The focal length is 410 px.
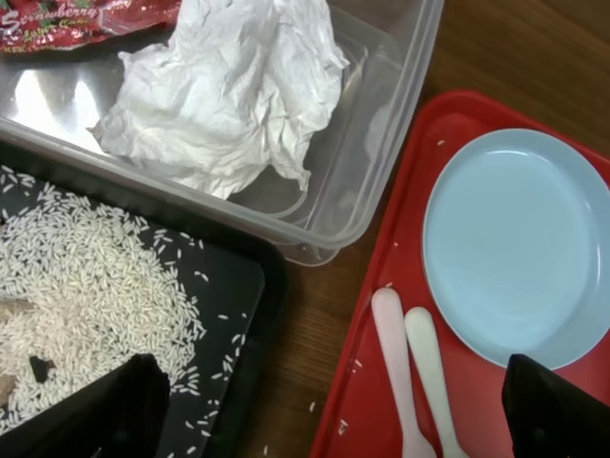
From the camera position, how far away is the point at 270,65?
280 mm

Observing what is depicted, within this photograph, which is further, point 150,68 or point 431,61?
point 431,61

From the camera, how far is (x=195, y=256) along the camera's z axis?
0.904ft

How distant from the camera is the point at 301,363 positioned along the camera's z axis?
281 mm

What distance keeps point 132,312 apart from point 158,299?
0.016 m

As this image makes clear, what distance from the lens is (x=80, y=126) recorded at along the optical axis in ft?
0.895

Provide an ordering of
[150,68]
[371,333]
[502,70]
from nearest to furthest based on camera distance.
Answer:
[150,68] < [371,333] < [502,70]

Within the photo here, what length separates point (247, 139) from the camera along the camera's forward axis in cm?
25.7

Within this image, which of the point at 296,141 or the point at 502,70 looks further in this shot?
the point at 502,70

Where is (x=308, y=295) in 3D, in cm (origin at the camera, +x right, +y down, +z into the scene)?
(0.3, 4.6, 28.8)

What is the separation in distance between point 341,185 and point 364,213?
0.340 feet

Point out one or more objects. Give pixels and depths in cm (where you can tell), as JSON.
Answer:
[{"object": "pale blue plate", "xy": [520, 242], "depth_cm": 31.9}, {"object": "black tray", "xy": [234, 280], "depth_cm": 27.8}, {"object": "clear tub", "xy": [372, 152]}, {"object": "red wrapper", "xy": [56, 19], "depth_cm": 26.8}]

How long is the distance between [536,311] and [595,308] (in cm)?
4.9

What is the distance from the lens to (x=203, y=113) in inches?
9.76

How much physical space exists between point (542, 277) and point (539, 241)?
0.098ft

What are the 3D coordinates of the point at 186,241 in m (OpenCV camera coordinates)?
(-0.077, 0.008, 0.276)

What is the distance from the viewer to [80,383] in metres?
0.254

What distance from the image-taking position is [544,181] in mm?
330
